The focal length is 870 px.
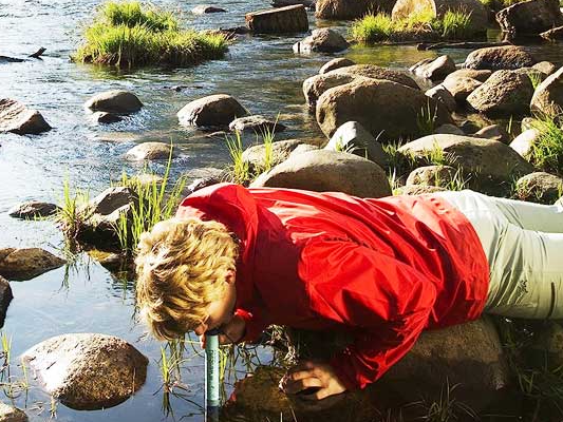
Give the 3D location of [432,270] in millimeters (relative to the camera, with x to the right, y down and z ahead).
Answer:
(575, 227, 3296)

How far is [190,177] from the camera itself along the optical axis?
6917 millimetres

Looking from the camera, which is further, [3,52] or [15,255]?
[3,52]

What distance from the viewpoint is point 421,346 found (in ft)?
12.0

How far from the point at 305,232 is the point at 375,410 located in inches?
39.0

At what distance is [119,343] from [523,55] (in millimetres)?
9442

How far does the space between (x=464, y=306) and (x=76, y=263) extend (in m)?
2.73

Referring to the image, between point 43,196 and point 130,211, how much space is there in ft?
5.00

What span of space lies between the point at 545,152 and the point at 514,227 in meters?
3.25

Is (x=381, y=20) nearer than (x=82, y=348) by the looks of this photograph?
No

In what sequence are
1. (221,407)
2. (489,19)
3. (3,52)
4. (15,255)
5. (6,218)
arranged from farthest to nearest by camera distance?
(489,19) > (3,52) > (6,218) > (15,255) > (221,407)

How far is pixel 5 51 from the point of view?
48.5 ft

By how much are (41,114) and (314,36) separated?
5942 millimetres

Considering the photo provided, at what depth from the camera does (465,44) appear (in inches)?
567

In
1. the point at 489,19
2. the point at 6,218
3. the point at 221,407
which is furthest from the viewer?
the point at 489,19

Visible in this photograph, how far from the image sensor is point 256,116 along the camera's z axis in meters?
9.03

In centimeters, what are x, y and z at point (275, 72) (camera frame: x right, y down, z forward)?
(-9, -197, 1236)

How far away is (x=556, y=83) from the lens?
8.06 m

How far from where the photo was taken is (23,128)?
355 inches

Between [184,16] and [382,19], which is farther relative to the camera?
[184,16]

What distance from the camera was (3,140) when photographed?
8.76 meters

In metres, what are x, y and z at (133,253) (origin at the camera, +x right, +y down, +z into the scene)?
(-0.90, 0.26, 5.33)

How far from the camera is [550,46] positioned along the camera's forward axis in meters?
14.0
